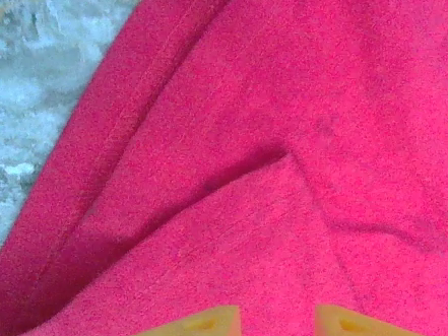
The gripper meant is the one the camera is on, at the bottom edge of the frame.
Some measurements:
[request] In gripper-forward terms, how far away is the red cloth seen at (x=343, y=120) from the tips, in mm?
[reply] 98 millimetres
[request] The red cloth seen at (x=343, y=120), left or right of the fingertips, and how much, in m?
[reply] right by 0.029 metres
